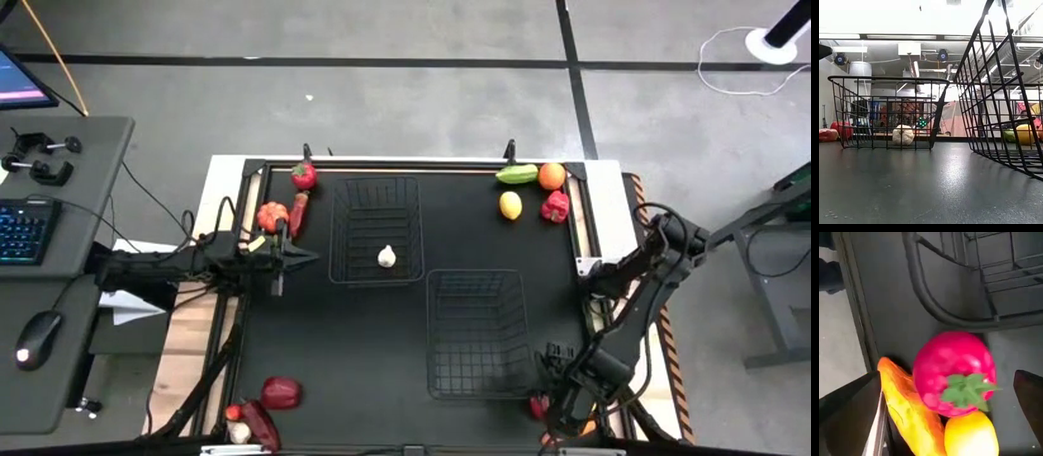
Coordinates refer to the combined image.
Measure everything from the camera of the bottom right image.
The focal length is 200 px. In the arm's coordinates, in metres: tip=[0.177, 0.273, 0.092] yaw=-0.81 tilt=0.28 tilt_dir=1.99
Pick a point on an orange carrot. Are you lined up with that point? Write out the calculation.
Orange carrot: at (906, 413)
Spot straight below the gripper: (961, 355)
Offset right in the image: about -0.053 m
Offset up in the image: about -0.070 m
Image right, in the arm's axes = (cos(yaw), sin(yaw)) = (cos(-0.81), sin(-0.81)) = (0.689, -0.724)
Image up, in the arm's axes = (-sin(yaw), cos(yaw)) = (0.724, 0.689)
Move = offset right * image right + offset up * image up = -0.053 * (0.689, -0.724) + (-0.070) * (0.724, 0.689) = (-0.087, -0.010) m
Goal = tip + move = (0.177, 0.273) + (-0.087, -0.010) = (0.090, 0.263) m
Length of the move = sqrt((-0.087)^2 + (-0.010)^2) = 0.088 m
Lined up (within 0.02 m)? 0.088 >= 0.02, so no
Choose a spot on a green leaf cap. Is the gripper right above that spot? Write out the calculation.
Green leaf cap: at (966, 390)
Spot straight below the gripper: (961, 355)
Offset right in the image: about 0.006 m
Offset up in the image: about -0.023 m
Image right, in the arm's axes = (cos(yaw), sin(yaw)) = (cos(-0.81), sin(-0.81)) = (0.689, -0.724)
Image up, in the arm's axes = (-sin(yaw), cos(yaw)) = (0.724, 0.689)
Move = offset right * image right + offset up * image up = 0.006 * (0.689, -0.724) + (-0.023) * (0.724, 0.689) = (-0.013, -0.020) m
Goal = tip + move = (0.177, 0.273) + (-0.013, -0.020) = (0.164, 0.253) m
Length of the move = sqrt((-0.013)^2 + (-0.020)^2) = 0.024 m
Lined up (within 0.02 m)? 0.024 >= 0.02, so no
